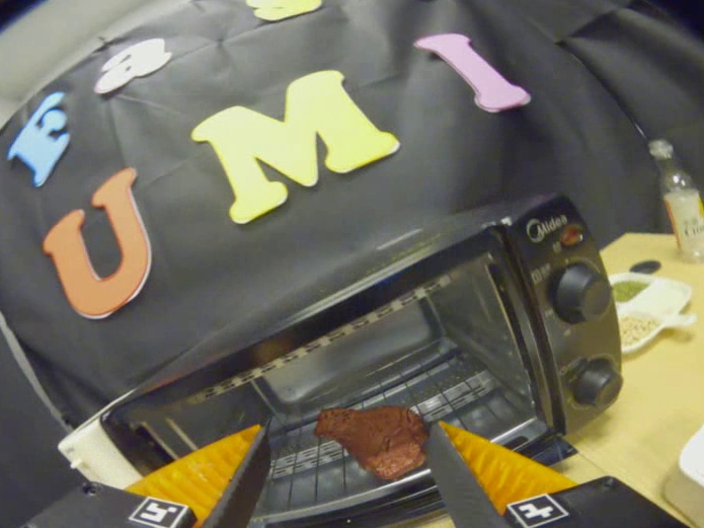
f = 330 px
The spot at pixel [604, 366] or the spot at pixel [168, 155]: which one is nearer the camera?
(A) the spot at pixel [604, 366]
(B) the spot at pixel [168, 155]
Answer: (A)
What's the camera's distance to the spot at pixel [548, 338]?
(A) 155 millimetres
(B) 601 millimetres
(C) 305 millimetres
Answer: (A)
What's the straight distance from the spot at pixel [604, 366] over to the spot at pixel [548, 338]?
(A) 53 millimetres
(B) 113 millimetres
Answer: (A)
